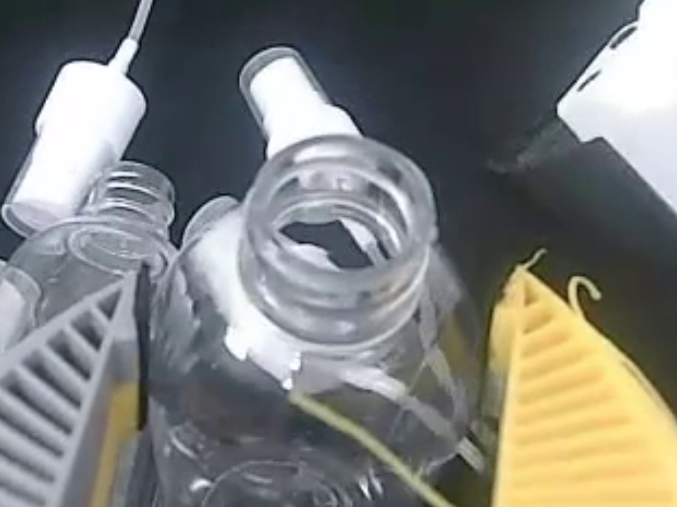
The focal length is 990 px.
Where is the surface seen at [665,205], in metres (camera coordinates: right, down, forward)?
(0.045, -0.007, 0.142)

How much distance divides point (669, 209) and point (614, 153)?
1.1 cm

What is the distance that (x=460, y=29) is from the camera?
0.962 feet

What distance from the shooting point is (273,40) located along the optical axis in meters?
0.29

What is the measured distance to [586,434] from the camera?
0.350 ft

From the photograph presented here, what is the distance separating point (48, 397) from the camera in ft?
0.34

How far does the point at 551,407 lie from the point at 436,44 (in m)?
0.20

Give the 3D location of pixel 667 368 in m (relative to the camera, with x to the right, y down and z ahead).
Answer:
(0.071, 0.025, 0.225)

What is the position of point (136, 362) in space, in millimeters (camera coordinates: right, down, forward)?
(-24, 13, 118)

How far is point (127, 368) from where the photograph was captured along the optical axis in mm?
117

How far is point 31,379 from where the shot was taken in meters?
0.11

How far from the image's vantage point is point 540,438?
0.352 feet

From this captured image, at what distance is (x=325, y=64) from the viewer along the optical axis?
28.7 centimetres

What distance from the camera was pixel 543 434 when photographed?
0.353 ft
